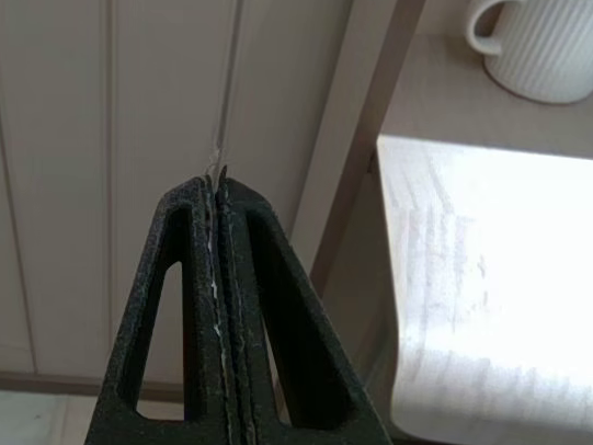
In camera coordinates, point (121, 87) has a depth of 0.71 metres.
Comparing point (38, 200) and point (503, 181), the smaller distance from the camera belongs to point (503, 181).
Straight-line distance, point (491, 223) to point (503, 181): 0.05 metres.
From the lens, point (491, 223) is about 0.53 metres away.
